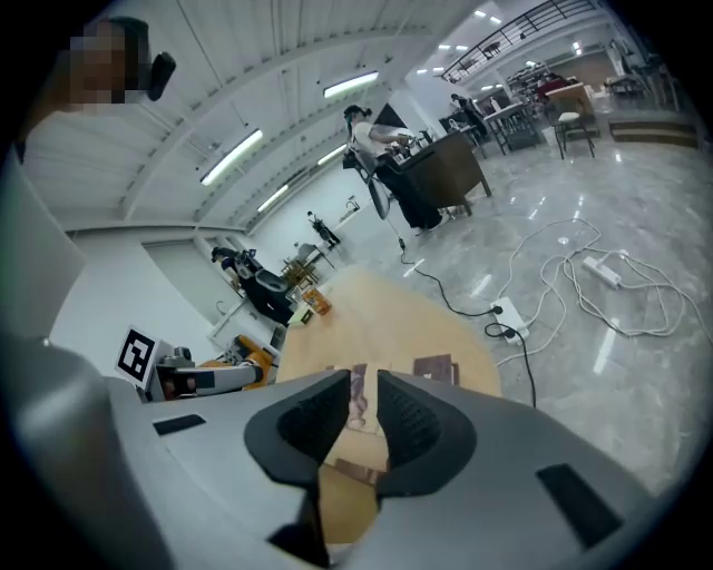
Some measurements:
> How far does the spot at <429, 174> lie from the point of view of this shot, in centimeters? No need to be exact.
Maybe 144 centimeters.
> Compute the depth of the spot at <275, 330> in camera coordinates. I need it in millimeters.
About 2411 millimeters from the camera.
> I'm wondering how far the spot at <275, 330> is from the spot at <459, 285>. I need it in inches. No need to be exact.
Approximately 99 inches.
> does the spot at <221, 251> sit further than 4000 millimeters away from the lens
No
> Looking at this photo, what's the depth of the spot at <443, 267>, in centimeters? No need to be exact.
It's 114 centimeters away.
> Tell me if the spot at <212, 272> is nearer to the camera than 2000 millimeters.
No
